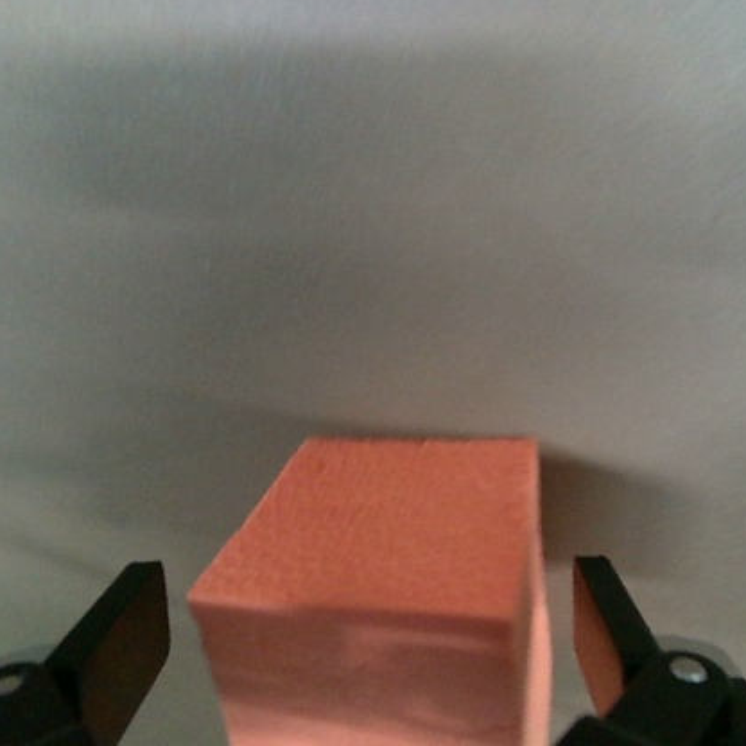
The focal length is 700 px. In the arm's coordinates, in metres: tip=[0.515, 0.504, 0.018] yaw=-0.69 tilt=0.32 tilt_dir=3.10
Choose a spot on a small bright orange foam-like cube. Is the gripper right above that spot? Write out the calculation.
Small bright orange foam-like cube: pixel (379, 587)
Going straight down, the gripper lands at: (371, 571)
Gap right in the image: about 0.011 m
Gap up in the image: about 0.021 m (measured parallel to the ground, though from here the point appears below the landing spot)
Image right, in the arm's axes = (cos(yaw), sin(yaw)) = (cos(-0.69), sin(-0.69)) = (0.771, -0.637)
Image up, in the arm's axes = (-sin(yaw), cos(yaw)) = (0.637, 0.771)
Move = gap right * image right + gap up * image up = 0.011 * (0.771, -0.637) + 0.021 * (0.637, 0.771) = (0.022, 0.009) m
Target = tip + move = (0.515, 0.504) + (0.022, 0.009) = (0.537, 0.513) m
Length of the move = sqrt(0.022^2 + 0.009^2) = 0.024 m
Lined up (within 0.02 m)? 0.024 >= 0.02, so no
